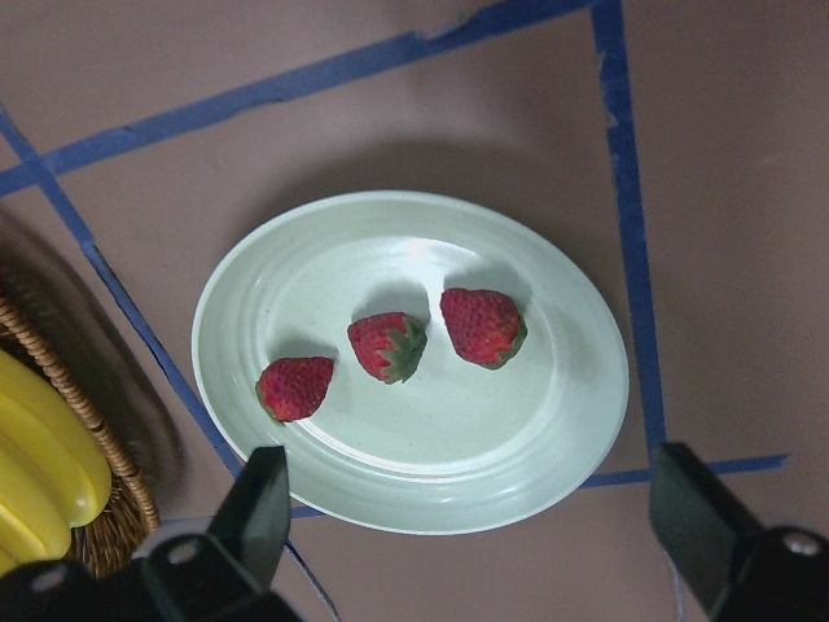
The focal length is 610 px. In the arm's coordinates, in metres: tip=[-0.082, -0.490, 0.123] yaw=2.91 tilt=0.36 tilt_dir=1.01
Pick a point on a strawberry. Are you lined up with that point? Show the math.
Strawberry: at (485, 323)
Going straight down, the gripper lands at: (488, 269)
Error right in the image: about 0.000 m
Error up in the image: about -0.016 m
Image right, in the arm's axes = (cos(yaw), sin(yaw)) = (cos(2.91), sin(2.91)) = (-0.973, 0.230)
Image up, in the arm's axes = (-sin(yaw), cos(yaw)) = (-0.230, -0.973)
Move = error right * image right + error up * image up = 0.000 * (-0.973, 0.230) + (-0.016) * (-0.230, -0.973) = (0.004, 0.016) m
Goal = tip + move = (-0.082, -0.490) + (0.004, 0.016) = (-0.078, -0.474) m
Length of the move = sqrt(0.004^2 + 0.016^2) = 0.016 m
Lined up (within 0.02 m)? 0.016 < 0.02, so yes
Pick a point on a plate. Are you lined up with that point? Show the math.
Plate: at (464, 447)
Going straight down, the gripper lands at: (488, 269)
Error right in the image: about -0.009 m
Error up in the image: about -0.109 m
Image right, in the arm's axes = (cos(yaw), sin(yaw)) = (cos(2.91), sin(2.91)) = (-0.973, 0.230)
Image up, in the arm's axes = (-sin(yaw), cos(yaw)) = (-0.230, -0.973)
Move = error right * image right + error up * image up = -0.009 * (-0.973, 0.230) + (-0.109) * (-0.230, -0.973) = (0.034, 0.104) m
Goal = tip + move = (-0.082, -0.490) + (0.034, 0.104) = (-0.048, -0.386) m
Length of the move = sqrt(0.034^2 + 0.104^2) = 0.109 m
Lined up (within 0.02 m)? 0.109 >= 0.02, so no
